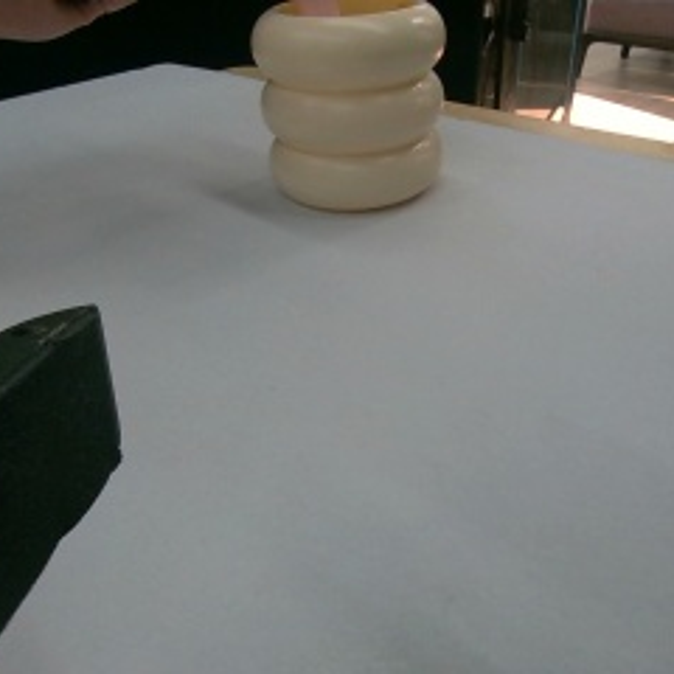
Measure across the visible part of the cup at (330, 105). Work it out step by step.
Real span ≈ 9.5 cm
Endpoints: (262, 105), (439, 105)
Apparent span = 439 − 262 = 177 px
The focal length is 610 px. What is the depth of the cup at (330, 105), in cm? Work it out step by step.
Distance = focal length × real span / apparent span = 610 × 9.5 / 177 = 32.7 cm
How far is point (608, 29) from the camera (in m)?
2.992
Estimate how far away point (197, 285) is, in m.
0.286
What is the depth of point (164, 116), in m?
0.522
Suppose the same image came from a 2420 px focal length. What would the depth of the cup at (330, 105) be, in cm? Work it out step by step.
Distance = focal length × real span / apparent span = 2420 × 9.5 / 177 = 129.9 cm
